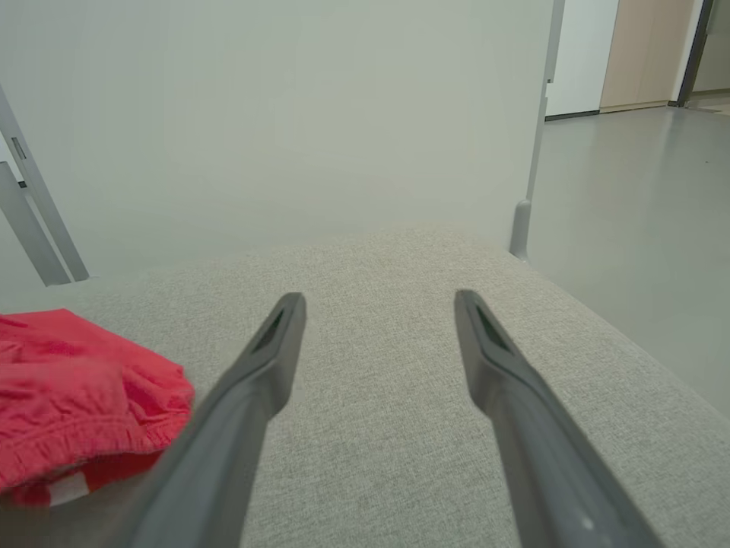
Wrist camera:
Query: Work out how far the garment at <23, 389> is from the camera's viewpoint. Round it.
Result: 20 cm from the camera.
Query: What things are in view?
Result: Red cloth, grey textured surface, pale panel, gripper fingers, floor
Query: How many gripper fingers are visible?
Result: Two
Query: Is the gap between the camera and point <161, 418> smaller than 10 cm? (yes/no)
Result: no
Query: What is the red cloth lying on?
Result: The red cloth is lying on a grey, fabric-like surface.
